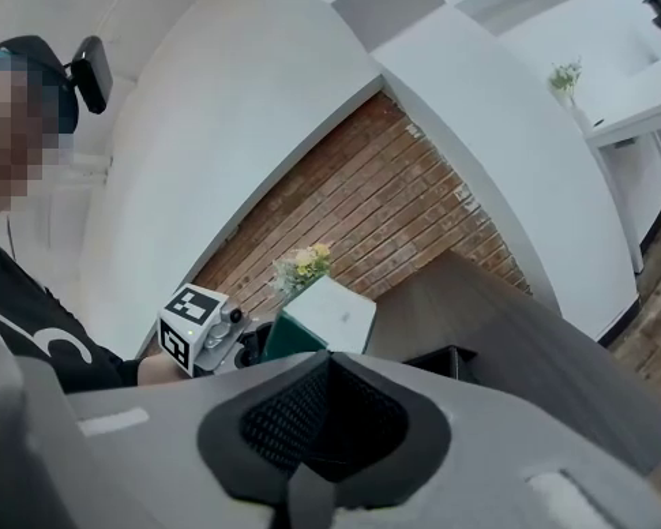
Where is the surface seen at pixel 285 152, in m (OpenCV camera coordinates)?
(-0.167, -0.414, 0.689)

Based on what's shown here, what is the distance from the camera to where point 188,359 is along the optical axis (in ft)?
0.613

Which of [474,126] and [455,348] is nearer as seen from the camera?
[455,348]

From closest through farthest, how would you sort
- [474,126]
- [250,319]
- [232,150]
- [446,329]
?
[250,319] → [446,329] → [474,126] → [232,150]

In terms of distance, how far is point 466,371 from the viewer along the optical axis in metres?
0.194

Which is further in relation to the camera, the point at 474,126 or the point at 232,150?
the point at 232,150

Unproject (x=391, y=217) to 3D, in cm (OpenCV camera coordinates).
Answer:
(23.8, -18.1, 76.4)

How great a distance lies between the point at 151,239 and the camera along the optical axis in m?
1.001

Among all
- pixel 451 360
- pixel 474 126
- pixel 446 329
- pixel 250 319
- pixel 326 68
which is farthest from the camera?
pixel 326 68

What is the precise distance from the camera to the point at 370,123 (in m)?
0.699

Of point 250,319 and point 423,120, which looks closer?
point 250,319

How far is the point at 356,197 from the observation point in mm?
784

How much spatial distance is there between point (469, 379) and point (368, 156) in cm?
77.5

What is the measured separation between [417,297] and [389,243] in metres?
0.277

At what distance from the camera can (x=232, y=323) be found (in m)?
0.232

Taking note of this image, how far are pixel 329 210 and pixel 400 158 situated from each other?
0.348m

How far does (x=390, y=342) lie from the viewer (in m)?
0.479

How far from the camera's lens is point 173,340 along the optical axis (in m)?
0.188

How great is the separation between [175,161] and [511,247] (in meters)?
1.573

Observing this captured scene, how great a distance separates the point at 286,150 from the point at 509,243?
0.908 metres

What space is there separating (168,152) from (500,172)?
4.792 feet

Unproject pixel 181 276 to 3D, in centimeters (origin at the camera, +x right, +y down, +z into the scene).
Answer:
(-80.4, 7.0, 97.7)

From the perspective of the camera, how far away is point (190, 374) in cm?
19.3
